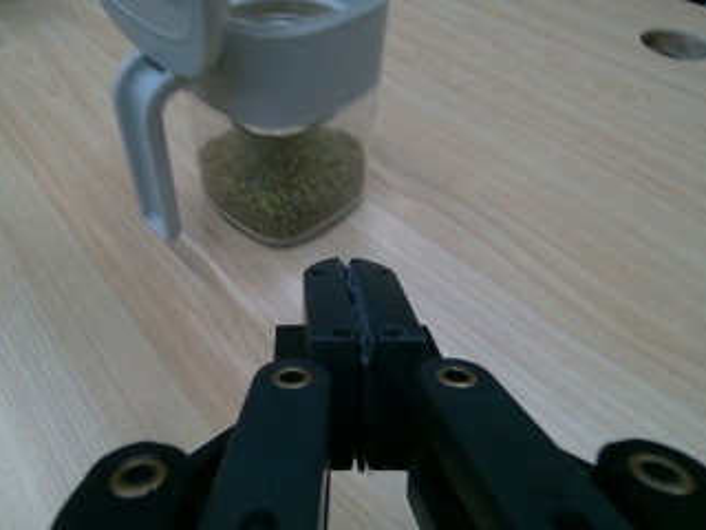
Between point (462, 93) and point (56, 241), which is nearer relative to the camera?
point (56, 241)

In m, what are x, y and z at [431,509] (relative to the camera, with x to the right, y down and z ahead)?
(0.011, 0.035, 0.071)

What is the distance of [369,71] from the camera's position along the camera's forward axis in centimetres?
18.8

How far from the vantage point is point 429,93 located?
329 mm

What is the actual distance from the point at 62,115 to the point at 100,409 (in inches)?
8.02

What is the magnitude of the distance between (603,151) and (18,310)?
0.326 meters

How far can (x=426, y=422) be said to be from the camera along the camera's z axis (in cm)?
6.9

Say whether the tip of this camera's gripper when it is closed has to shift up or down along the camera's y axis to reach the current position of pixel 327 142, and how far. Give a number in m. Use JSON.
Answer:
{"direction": "up", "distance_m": 0.059}

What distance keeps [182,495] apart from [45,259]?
0.675 feet

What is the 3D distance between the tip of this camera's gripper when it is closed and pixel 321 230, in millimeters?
130

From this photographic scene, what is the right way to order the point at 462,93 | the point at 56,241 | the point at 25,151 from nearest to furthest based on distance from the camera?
1. the point at 56,241
2. the point at 25,151
3. the point at 462,93

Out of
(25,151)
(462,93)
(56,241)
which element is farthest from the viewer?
(462,93)

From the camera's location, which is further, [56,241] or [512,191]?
[512,191]

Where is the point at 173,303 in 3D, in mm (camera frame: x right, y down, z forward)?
(-79, 17, 204)

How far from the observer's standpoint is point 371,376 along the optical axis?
3.14 inches

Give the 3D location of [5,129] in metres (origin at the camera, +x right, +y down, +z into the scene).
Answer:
(-0.211, -0.083, 0.270)

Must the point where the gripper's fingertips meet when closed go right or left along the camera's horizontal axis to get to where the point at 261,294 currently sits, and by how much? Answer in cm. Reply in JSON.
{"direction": "left", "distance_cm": 3.9}

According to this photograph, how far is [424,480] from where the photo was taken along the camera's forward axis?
0.073 m

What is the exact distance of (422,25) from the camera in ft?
1.302

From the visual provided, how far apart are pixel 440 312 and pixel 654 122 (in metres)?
0.223

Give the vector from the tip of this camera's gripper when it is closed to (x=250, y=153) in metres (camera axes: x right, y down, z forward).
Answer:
(-0.042, -0.054, 0.089)

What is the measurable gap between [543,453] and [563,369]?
0.161 meters

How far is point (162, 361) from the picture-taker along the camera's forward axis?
187mm

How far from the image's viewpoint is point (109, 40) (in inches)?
13.59

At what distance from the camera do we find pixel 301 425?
61mm

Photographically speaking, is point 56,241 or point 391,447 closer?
point 391,447

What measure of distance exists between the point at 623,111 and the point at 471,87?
9.9 cm
